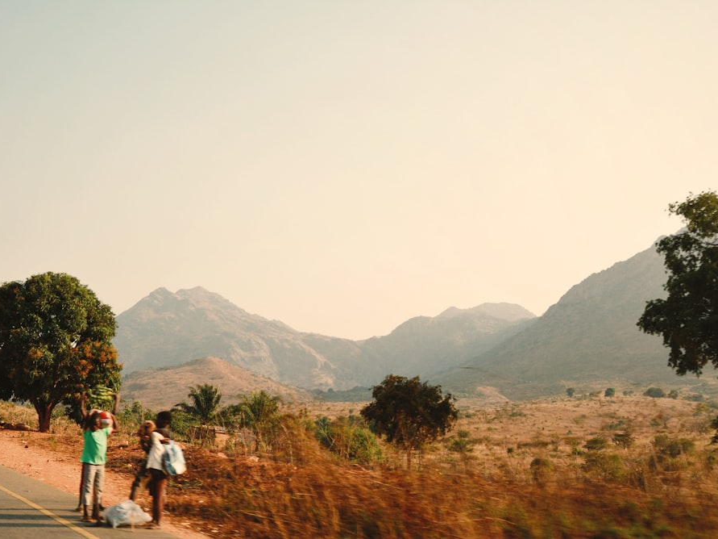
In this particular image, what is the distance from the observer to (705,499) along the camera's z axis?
27.1 feet

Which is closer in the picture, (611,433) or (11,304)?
(611,433)

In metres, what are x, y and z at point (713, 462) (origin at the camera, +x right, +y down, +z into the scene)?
(5.68, 3.10, 8.80)

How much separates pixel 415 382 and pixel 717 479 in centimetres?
2907

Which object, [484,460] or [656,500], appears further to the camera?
[484,460]

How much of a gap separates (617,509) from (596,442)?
5.43 m

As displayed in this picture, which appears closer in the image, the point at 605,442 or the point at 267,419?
the point at 605,442

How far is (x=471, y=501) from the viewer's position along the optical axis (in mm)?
8627

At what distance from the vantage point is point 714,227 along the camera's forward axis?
19.8 meters

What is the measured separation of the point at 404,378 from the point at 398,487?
3086cm

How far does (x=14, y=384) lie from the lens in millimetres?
27349

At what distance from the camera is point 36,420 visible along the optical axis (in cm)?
3914

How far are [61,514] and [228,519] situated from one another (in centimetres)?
278

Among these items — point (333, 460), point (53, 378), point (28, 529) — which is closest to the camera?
point (28, 529)

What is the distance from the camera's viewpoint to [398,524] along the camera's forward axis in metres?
8.23

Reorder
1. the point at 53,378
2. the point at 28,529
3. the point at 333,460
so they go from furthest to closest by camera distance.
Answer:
the point at 53,378, the point at 333,460, the point at 28,529

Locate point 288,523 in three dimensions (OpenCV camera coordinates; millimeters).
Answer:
(-1176, 4190, 8913)

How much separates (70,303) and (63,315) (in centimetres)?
69

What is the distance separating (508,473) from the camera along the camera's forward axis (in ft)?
33.6

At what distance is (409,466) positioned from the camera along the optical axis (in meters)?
10.4

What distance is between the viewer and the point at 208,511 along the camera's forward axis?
1031cm

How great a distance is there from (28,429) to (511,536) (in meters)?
29.0

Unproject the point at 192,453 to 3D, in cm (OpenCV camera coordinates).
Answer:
(-474, 523, 1531)
